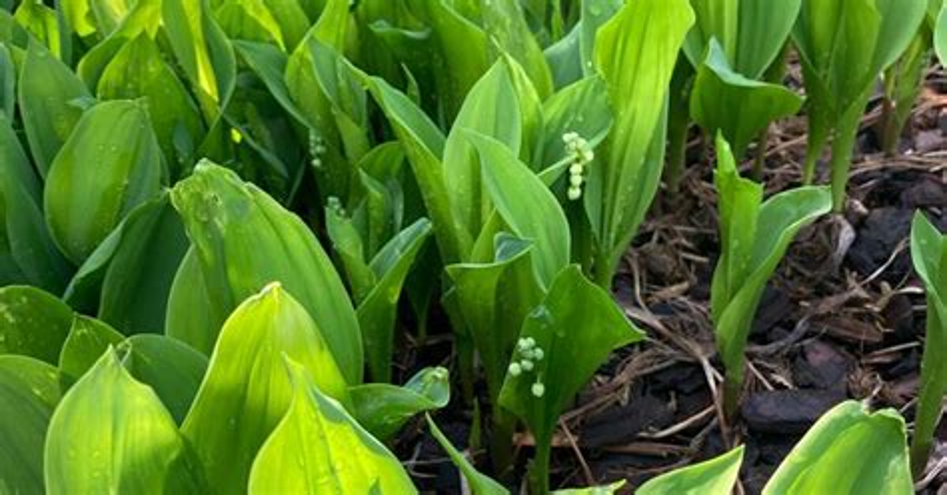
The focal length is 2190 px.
Question: camera to the clump of leaves at (750, 256) distance pls
Give it in meters. Format: JSON
Answer: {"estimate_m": 1.39}

